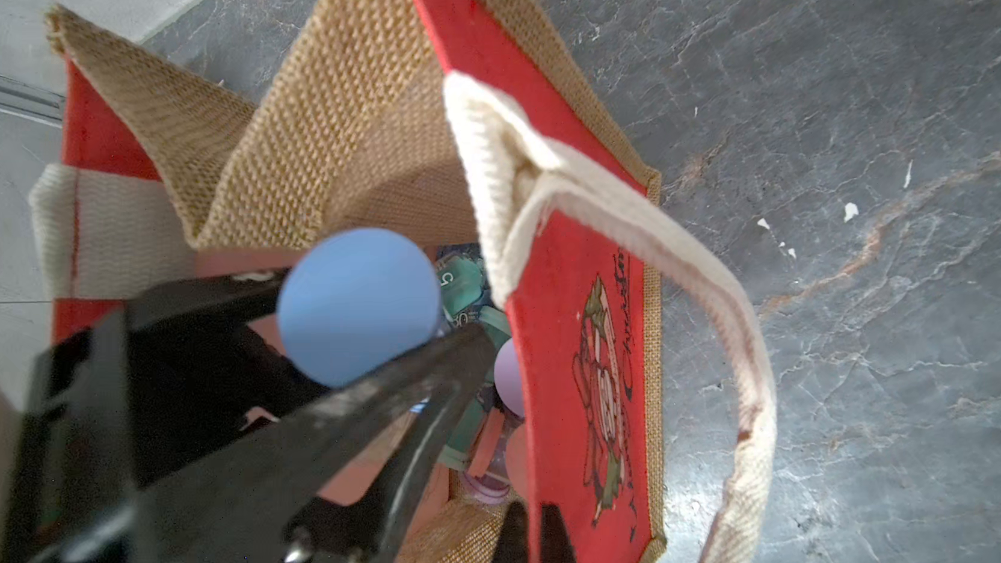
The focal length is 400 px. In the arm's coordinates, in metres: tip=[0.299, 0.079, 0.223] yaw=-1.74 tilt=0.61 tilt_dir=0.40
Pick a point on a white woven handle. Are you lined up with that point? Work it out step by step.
White woven handle: pixel (527, 175)
Spot straight below the gripper: (545, 520)
Error right in the image ≈ 0.007 m (measured parallel to the ground, though from here the point appears left of the landing spot)
Error up in the image ≈ 0.067 m
Image right, in the arm's axes = (cos(yaw), sin(yaw)) = (cos(-1.74), sin(-1.74)) = (-0.168, -0.986)
Image up, in the arm's axes = (-sin(yaw), cos(yaw)) = (0.986, -0.168)
Move = error right × image right + error up × image up = 0.007 × (-0.168, -0.986) + 0.067 × (0.986, -0.168) = (0.065, -0.018) m
Target = tip + move = (0.299, 0.079) + (0.065, -0.018) = (0.364, 0.061) m
Distance to move = √(0.065² + (-0.018)²) = 0.067 m
Lined up (within 0.02 m)? 0.067 ≥ 0.02, so no
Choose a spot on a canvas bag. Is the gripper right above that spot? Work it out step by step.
Canvas bag: pixel (342, 153)
Spot straight below the gripper: (545, 520)
Error right in the image ≈ -0.058 m
Error up in the image ≈ 0.086 m
Image right, in the arm's axes = (cos(yaw), sin(yaw)) = (cos(-1.74), sin(-1.74)) = (-0.168, -0.986)
Image up, in the arm's axes = (-sin(yaw), cos(yaw)) = (0.986, -0.168)
Move = error right × image right + error up × image up = -0.058 × (-0.168, -0.986) + 0.086 × (0.986, -0.168) = (0.095, 0.043) m
Target = tip + move = (0.299, 0.079) + (0.095, 0.043) = (0.394, 0.122) m
Distance to move = √(0.095² + 0.043²) = 0.104 m
Lined up (within 0.02 m)? 0.104 ≥ 0.02, so no
